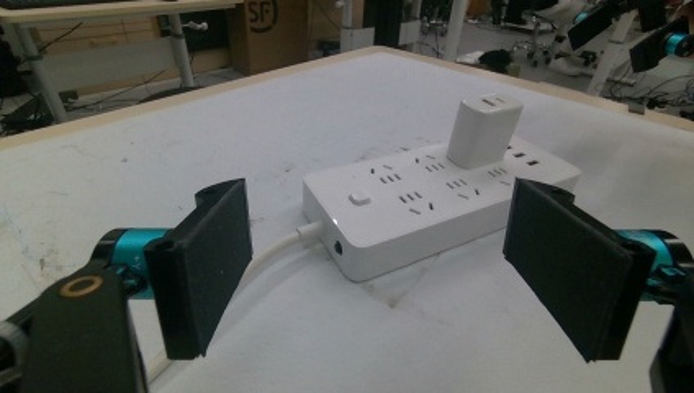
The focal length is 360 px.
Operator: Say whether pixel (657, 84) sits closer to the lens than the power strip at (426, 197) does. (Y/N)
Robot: N
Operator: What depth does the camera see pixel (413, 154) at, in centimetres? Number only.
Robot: 29.4
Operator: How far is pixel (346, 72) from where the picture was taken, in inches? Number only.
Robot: 22.3
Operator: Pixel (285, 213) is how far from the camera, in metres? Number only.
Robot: 0.270
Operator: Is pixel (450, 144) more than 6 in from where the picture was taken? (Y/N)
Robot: Y
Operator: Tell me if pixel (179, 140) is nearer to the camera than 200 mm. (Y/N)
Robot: N
